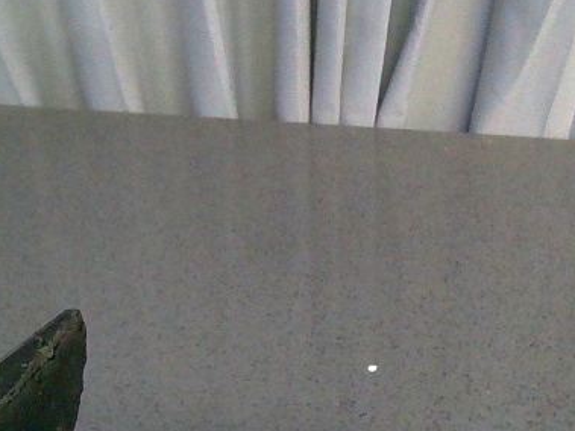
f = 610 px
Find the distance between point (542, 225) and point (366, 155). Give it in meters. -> As the crow flies, point (542, 225) to point (366, 155) is 0.181 m.
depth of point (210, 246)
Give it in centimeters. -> Relative to the camera, point (210, 246) sits at a depth of 48.2 cm.
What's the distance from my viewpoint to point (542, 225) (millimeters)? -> Seen from the camera, point (542, 225) lies at a depth of 495 mm.
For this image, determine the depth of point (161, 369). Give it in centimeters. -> In this image, the depth of point (161, 369) is roughly 37.7 cm.
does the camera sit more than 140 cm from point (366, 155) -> No.
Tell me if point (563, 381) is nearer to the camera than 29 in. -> Yes.
